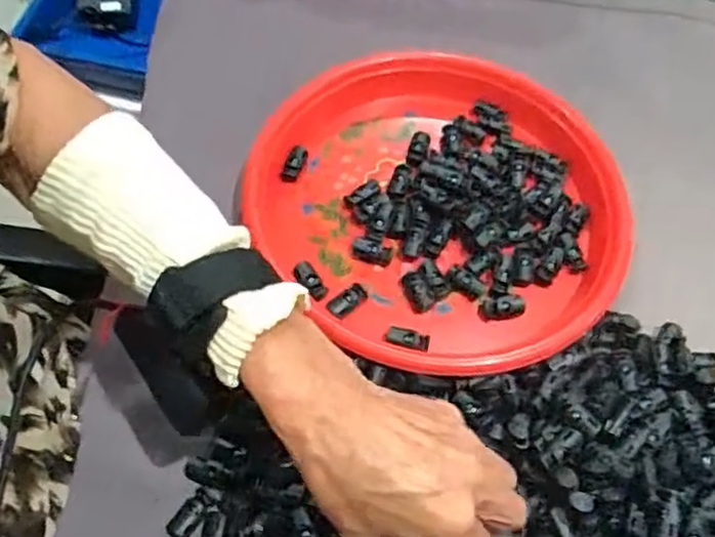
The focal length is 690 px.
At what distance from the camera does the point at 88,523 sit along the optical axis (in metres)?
0.369

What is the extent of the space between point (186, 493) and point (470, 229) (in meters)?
0.243

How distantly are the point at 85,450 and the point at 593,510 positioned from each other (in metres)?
0.277

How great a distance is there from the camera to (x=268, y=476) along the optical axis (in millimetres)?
373

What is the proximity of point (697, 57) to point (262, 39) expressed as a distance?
385 millimetres

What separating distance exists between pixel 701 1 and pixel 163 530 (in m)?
0.613

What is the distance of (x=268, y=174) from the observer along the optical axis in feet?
1.612

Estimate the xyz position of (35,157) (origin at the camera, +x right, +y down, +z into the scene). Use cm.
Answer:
(-14.4, -5.0, 30.9)

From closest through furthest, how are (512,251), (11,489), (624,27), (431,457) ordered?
(431,457)
(11,489)
(512,251)
(624,27)

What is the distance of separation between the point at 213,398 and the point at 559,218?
274mm

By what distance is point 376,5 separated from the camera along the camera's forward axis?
23.83 inches

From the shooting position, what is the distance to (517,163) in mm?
501

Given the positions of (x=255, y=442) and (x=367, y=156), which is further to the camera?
(x=367, y=156)

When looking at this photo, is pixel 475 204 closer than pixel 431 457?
No

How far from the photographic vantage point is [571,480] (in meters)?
0.366

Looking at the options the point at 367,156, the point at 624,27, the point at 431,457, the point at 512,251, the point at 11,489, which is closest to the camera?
the point at 431,457

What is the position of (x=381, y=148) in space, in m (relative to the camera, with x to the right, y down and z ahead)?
(0.018, -0.090, 0.515)

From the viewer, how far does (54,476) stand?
368mm

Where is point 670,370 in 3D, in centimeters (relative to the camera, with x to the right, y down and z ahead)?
(19.1, 6.2, 42.0)

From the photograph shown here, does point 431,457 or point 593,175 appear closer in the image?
point 431,457

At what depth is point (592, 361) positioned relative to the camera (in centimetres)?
41.3

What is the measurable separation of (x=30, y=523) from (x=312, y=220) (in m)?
0.249

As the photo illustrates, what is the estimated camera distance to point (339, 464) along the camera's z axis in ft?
0.972
